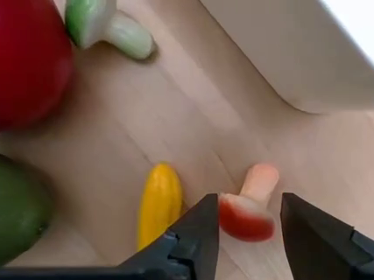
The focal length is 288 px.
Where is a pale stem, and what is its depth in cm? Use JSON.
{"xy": [260, 178], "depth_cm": 13.0}
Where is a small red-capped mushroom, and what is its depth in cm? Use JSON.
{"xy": [248, 210], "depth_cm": 11.4}
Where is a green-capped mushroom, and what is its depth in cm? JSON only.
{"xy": [105, 26], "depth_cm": 11.6}
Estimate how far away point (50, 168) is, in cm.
13.7
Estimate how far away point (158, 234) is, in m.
0.123
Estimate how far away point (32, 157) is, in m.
0.137
